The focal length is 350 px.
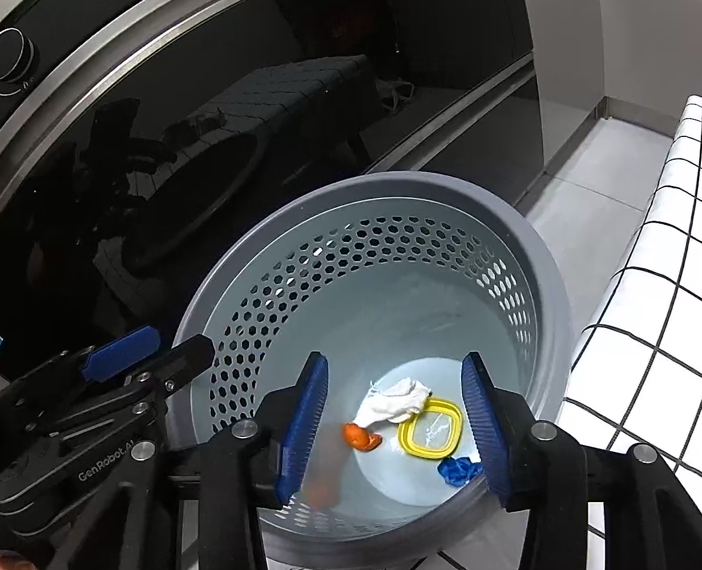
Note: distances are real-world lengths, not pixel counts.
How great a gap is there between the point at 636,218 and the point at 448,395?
653 mm

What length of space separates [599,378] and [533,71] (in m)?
0.625

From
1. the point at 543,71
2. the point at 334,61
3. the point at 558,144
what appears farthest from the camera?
the point at 558,144

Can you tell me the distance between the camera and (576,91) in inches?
25.37

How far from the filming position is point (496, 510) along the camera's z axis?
0.378 ft

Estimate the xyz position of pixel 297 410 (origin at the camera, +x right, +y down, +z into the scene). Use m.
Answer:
(-0.015, 0.034, 0.090)

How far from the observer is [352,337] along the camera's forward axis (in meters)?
0.381

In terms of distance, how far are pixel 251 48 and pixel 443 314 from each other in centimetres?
31.6

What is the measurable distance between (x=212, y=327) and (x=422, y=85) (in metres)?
0.367

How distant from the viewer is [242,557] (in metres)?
0.044

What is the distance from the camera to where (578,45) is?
56.5 centimetres

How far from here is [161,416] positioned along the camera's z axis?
4.63 inches

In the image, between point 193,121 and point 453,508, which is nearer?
point 453,508

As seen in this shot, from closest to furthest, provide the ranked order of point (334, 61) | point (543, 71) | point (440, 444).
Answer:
point (334, 61)
point (440, 444)
point (543, 71)

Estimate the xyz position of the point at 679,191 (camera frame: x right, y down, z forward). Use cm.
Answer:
(23.7, -7.0, 16.5)

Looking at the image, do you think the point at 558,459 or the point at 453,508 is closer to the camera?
the point at 558,459

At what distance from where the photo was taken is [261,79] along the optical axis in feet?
0.912

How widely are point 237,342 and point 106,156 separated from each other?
19.9 centimetres

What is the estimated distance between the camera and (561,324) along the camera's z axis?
0.137 m

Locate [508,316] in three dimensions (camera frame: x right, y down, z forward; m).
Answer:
(0.113, 0.023, 0.235)

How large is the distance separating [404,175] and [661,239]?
0.618ft

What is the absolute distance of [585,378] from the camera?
0.453 feet

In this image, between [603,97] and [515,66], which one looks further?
[603,97]
